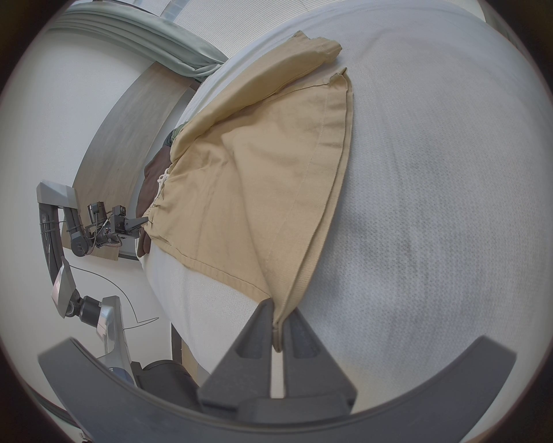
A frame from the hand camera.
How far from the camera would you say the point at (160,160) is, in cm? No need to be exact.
It's roughly 44 cm from the lens.
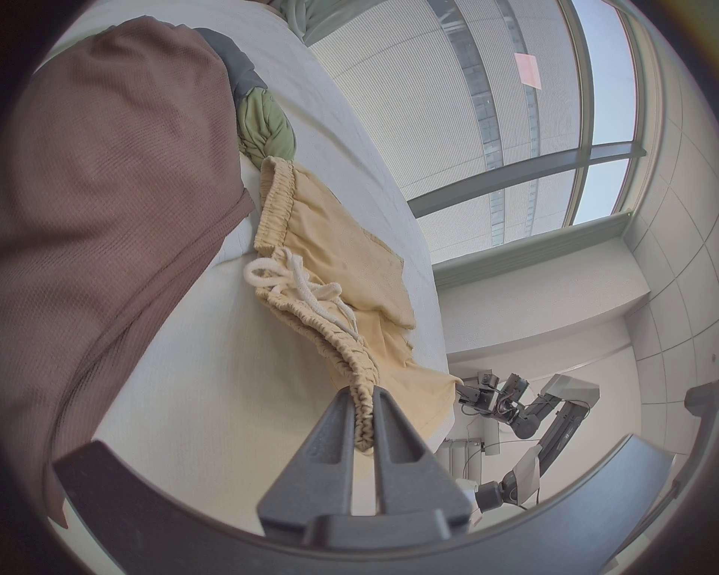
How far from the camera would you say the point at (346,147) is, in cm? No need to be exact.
It's roughly 46 cm from the lens.
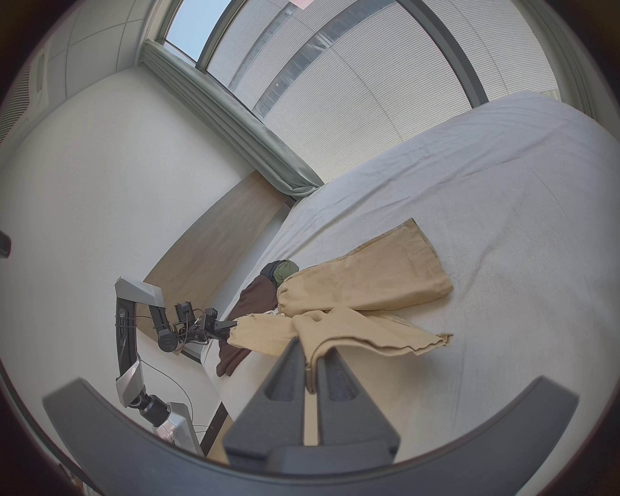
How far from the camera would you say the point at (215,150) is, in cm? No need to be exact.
It's roughly 118 cm from the lens.
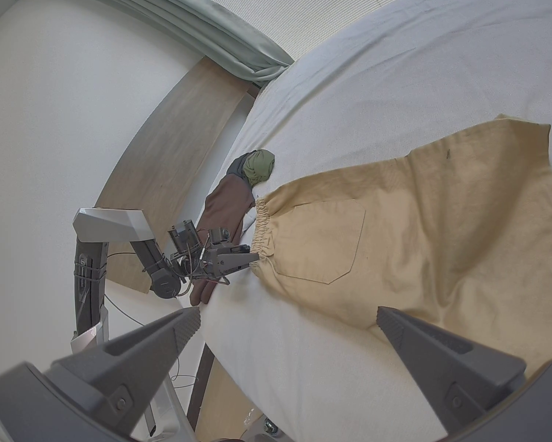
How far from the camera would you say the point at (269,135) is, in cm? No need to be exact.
It's roughly 64 cm from the lens.
